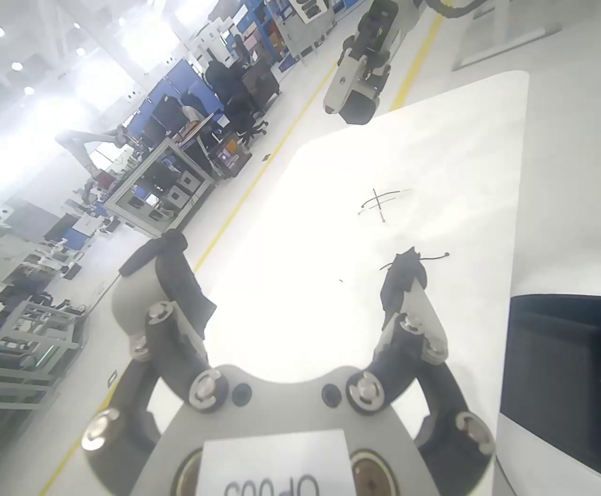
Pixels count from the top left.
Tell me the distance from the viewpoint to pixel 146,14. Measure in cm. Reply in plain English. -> Pixel 146,14 is at a depth of 441.5 centimeters.
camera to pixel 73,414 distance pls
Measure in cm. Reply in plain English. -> The estimated depth of pixel 73,414 from the camera is 209.6 centimeters.
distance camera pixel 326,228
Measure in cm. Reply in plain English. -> Looking through the camera, pixel 326,228 is about 47.7 centimeters away.
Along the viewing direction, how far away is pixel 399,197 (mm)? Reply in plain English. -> The depth of pixel 399,197 is 407 millimeters.
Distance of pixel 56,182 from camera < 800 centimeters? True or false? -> true
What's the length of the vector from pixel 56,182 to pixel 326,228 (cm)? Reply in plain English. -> Pixel 326,228 lies at a distance from pixel 56,182 of about 688.2 centimeters.
